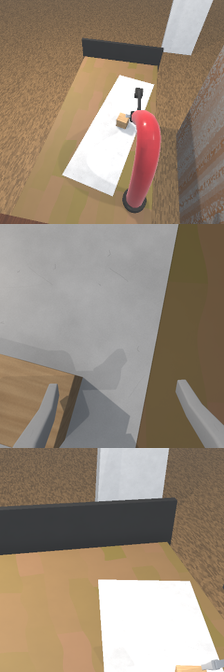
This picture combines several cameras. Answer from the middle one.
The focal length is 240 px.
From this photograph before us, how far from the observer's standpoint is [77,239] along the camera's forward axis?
224mm

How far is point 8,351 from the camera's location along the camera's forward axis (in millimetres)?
202

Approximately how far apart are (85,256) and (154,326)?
0.300ft

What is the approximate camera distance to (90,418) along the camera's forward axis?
0.193 meters

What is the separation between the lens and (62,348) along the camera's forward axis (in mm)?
203

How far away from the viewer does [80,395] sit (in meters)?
0.196

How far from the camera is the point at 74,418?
193 millimetres

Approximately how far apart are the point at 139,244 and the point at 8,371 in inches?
6.32

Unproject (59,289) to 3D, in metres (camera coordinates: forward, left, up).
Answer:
(0.214, 0.047, 0.043)

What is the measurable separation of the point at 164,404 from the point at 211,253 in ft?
0.469

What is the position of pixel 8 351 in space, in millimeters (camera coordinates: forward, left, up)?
(202, 90, -14)

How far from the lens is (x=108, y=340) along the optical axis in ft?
0.675

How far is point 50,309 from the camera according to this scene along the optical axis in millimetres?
210

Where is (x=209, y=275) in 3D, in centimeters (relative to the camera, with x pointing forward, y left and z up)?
(22.0, -8.8, 5.4)

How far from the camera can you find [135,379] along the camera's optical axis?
20.0cm

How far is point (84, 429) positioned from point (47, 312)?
104 mm
